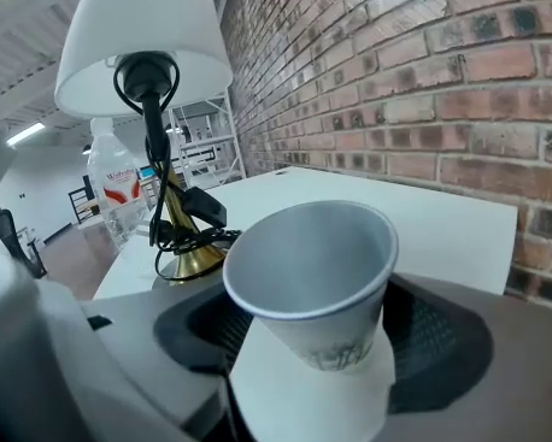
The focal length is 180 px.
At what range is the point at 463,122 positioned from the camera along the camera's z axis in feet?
0.545

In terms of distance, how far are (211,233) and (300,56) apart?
654 mm

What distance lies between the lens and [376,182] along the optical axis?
1.278 ft

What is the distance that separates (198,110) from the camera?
1.926 m

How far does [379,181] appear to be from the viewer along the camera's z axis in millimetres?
394

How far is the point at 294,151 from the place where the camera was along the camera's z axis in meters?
0.768

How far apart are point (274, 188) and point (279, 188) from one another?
0.76 inches

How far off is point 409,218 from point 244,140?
169.1cm

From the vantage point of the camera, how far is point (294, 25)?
1.371 feet

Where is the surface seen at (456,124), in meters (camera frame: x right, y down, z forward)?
(0.296, -0.150, 0.179)

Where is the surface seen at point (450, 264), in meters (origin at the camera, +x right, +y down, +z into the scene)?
(0.172, 0.054, 0.134)

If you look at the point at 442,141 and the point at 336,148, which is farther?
the point at 336,148

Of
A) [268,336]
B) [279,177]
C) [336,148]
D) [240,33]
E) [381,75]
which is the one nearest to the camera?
[268,336]

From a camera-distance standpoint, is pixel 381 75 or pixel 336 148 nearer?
pixel 381 75

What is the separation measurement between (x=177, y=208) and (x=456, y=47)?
450 millimetres

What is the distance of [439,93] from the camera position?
0.588 ft

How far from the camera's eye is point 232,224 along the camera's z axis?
37.3 centimetres

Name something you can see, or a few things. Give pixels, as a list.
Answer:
- white paper cup [313,282]
